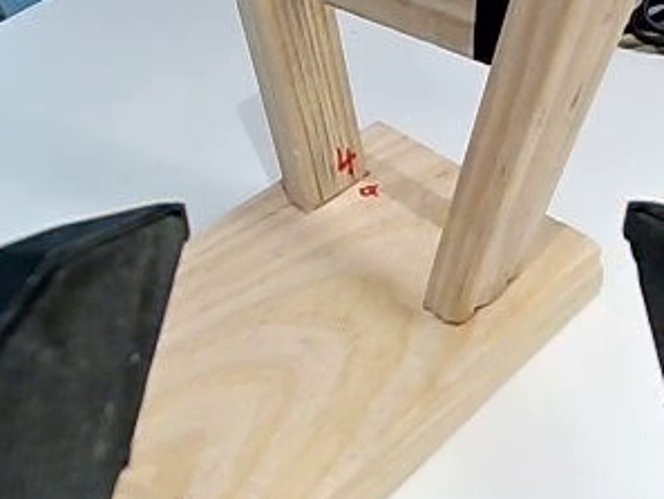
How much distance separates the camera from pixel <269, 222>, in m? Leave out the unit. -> 0.302
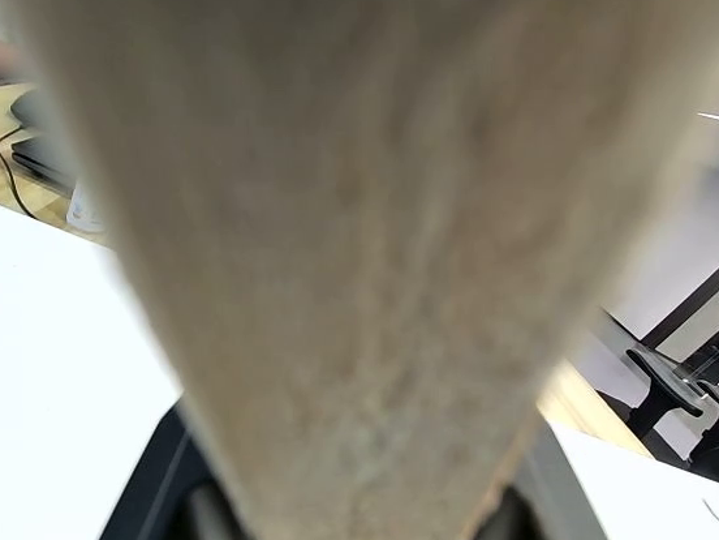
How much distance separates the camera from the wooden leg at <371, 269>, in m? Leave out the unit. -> 0.045
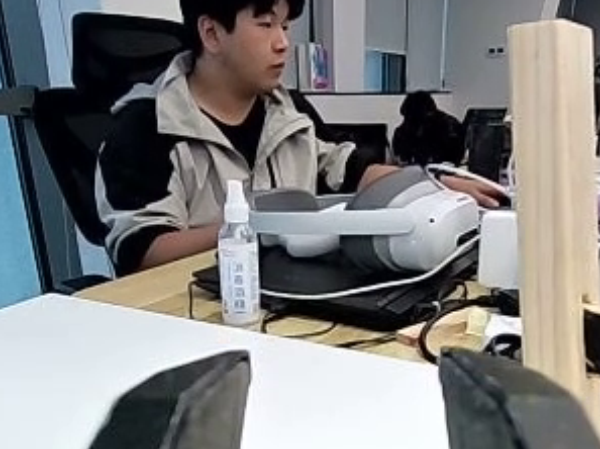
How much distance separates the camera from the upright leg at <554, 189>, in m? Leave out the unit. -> 0.204
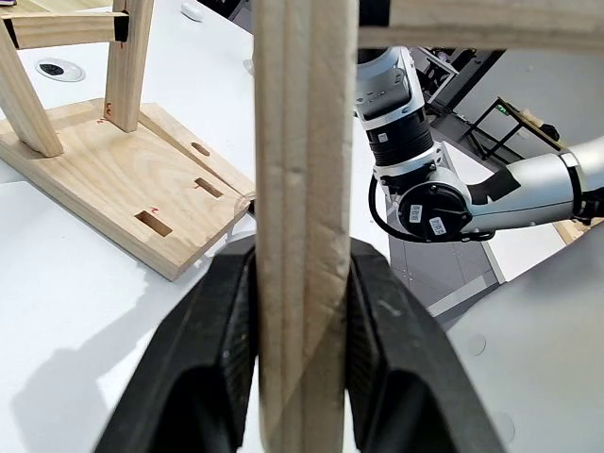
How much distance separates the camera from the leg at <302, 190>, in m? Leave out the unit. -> 0.065
